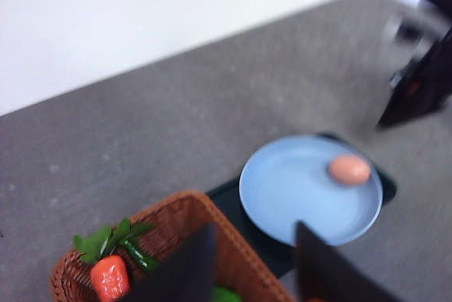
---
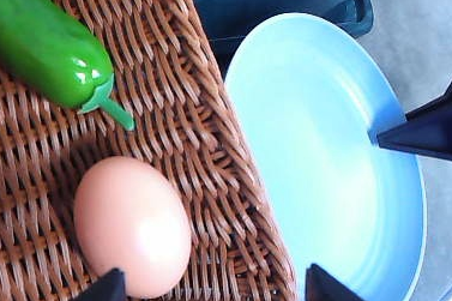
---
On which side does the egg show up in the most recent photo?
left

